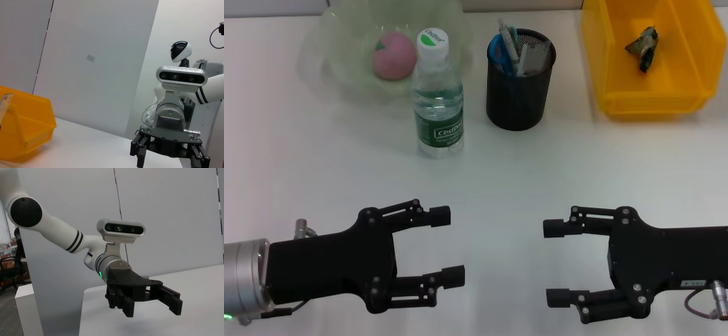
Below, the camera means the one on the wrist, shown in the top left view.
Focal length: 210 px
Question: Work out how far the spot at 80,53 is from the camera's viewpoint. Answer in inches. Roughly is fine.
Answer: approx. 32 in

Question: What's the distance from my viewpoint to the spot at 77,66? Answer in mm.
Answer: approx. 828 mm

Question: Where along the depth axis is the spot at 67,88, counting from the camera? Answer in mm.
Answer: approx. 835 mm

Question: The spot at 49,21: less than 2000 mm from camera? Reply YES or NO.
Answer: YES

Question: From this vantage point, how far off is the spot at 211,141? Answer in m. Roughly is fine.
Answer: approx. 2.08 m

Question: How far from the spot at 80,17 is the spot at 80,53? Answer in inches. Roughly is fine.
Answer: approx. 5 in

